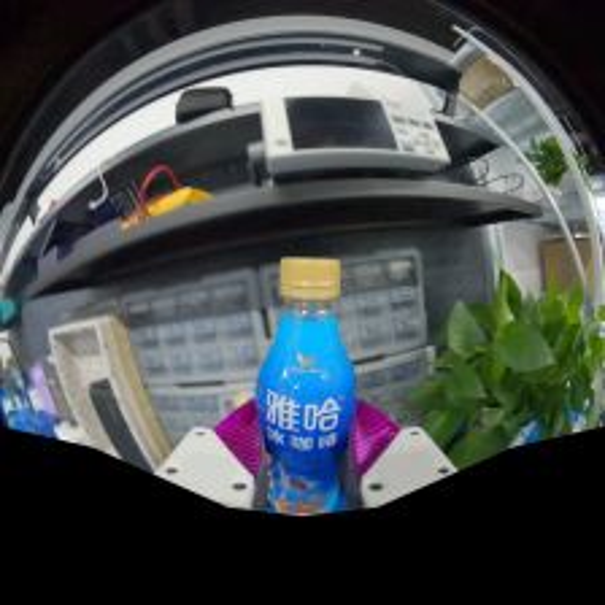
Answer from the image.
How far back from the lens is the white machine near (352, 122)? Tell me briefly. The distance from the camera to the white machine near (352, 122) is 0.190 meters.
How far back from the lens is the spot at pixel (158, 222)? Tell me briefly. The distance from the camera to the spot at pixel (158, 222) is 0.217 meters.
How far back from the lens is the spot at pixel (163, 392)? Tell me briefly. The distance from the camera to the spot at pixel (163, 392) is 0.376 meters.
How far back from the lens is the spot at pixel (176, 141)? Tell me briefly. The distance from the camera to the spot at pixel (176, 141) is 0.320 meters.
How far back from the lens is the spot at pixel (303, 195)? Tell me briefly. The distance from the camera to the spot at pixel (303, 195) is 0.227 meters.
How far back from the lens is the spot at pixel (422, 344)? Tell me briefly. The distance from the camera to the spot at pixel (422, 344) is 0.399 meters.
